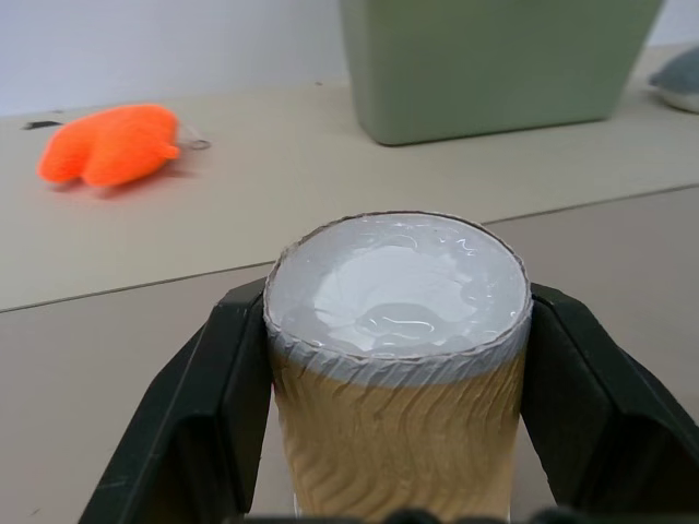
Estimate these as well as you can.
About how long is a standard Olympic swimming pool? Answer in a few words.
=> 50 metres
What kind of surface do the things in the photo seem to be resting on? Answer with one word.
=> Tabletop
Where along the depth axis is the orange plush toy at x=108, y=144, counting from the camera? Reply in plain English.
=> Approximately 0.314 m.
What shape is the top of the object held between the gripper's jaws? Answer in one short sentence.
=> Its top is round.
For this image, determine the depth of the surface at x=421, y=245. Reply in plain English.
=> Looks like 0.095 m.
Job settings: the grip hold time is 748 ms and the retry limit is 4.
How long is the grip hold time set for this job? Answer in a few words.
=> 748 ms
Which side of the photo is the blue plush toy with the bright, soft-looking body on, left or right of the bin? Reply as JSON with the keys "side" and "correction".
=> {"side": "left", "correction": "The bright soft toy is orange, not blue."}
